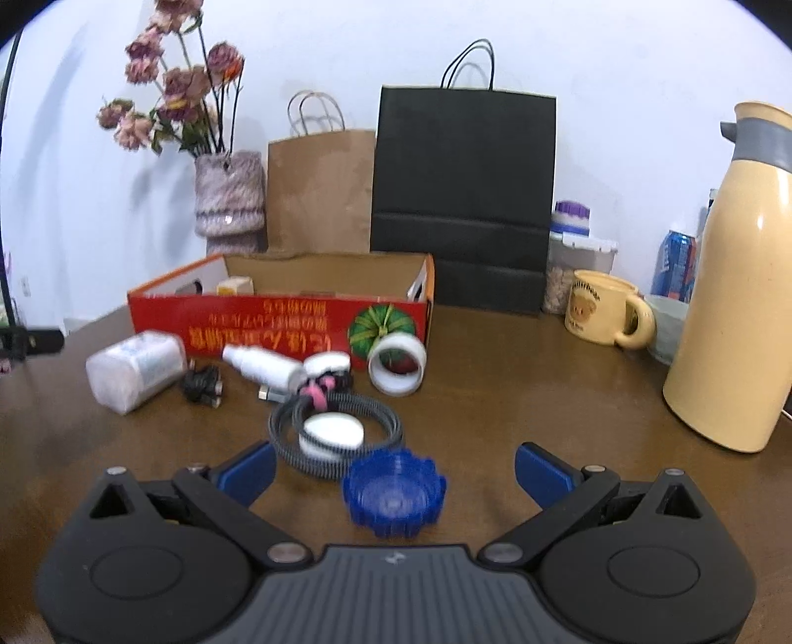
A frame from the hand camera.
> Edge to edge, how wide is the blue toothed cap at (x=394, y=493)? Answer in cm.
Approximately 5.3 cm.
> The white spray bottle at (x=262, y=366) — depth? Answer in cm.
It's 28.4 cm away.
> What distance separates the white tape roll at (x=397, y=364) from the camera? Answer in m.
It's roughly 0.318 m from the lens.
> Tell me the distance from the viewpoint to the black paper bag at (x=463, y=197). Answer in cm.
It's about 47.1 cm away.
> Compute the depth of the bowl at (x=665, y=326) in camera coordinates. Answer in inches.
The bowl at (x=665, y=326) sits about 14.0 in away.
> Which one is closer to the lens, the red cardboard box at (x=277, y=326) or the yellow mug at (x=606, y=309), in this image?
It's the red cardboard box.
